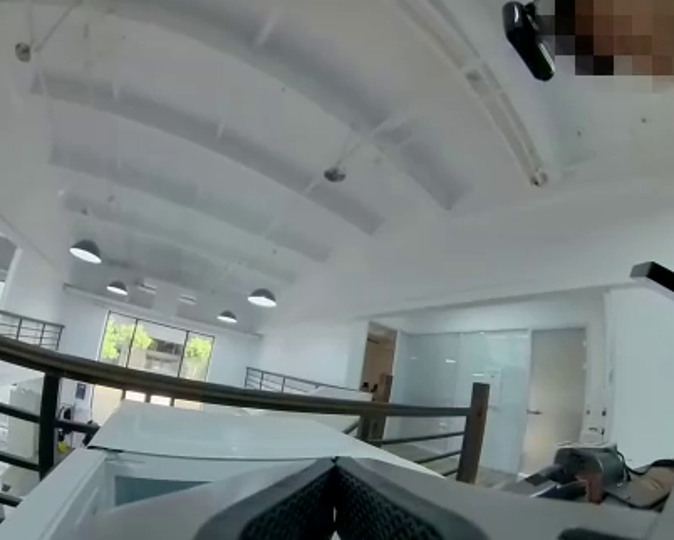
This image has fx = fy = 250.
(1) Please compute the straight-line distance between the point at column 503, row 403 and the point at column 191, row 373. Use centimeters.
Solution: ~685 centimetres
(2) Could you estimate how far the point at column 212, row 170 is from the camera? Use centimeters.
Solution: ~356 centimetres
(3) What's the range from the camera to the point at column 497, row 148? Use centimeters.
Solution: ~246 centimetres
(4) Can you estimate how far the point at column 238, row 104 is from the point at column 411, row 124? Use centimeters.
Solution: ~186 centimetres
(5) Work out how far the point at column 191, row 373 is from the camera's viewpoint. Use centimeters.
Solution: ~548 centimetres
